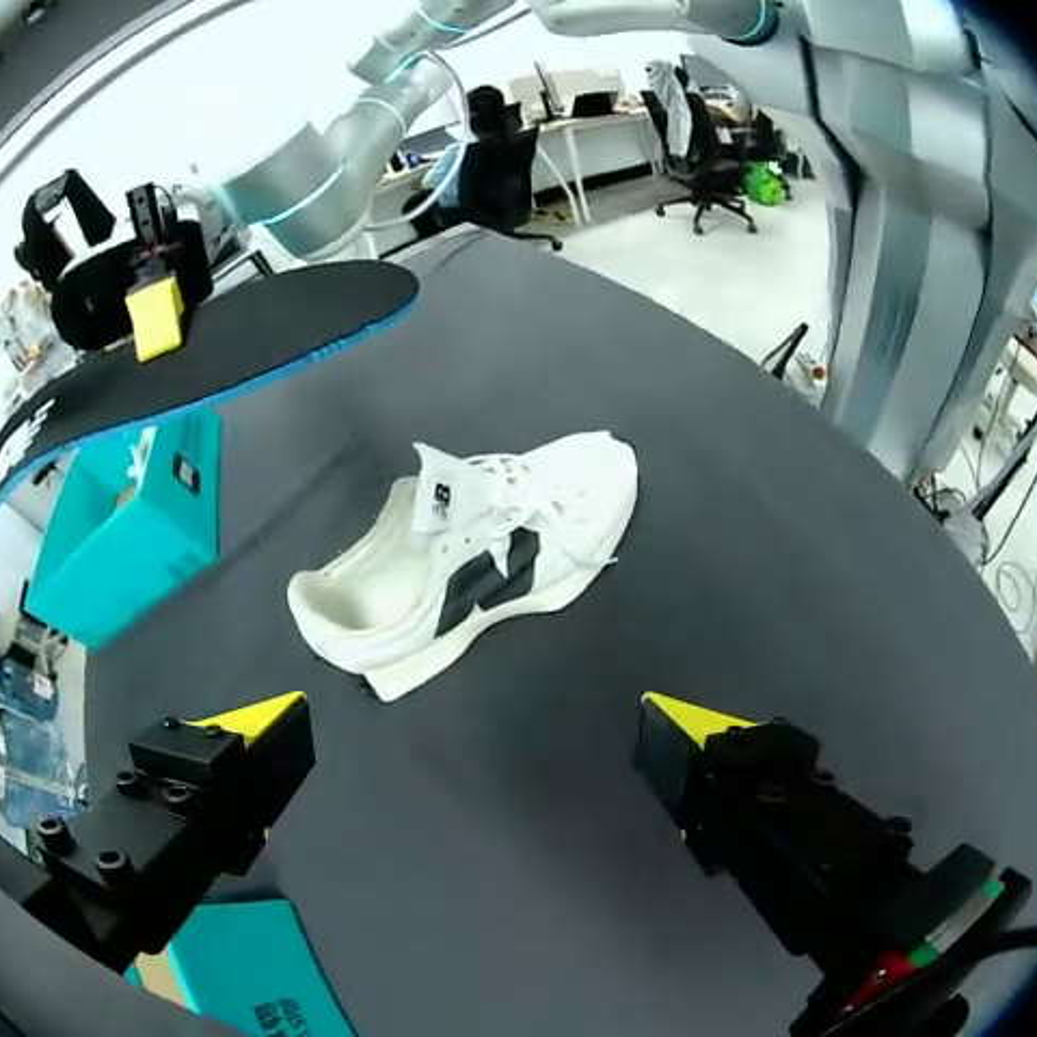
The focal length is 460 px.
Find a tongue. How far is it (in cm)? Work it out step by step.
Position in the image: (452, 497)
Edges: (452, 527), (455, 458)
Size in pixels = sqrt((455 - 452)**2 + (527 - 458)**2) = 69 px
True size ~ 4.2 cm
Distance = focal length * true size / size in pixels = 460 * 4.2 / 69 = 28.0 cm
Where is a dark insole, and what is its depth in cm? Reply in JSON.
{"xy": [251, 335], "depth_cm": 15.7}
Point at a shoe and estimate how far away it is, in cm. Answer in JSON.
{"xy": [482, 541], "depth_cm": 29.4}
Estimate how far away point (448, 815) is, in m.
0.279
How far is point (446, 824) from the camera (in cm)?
27.6
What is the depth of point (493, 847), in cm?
25.8
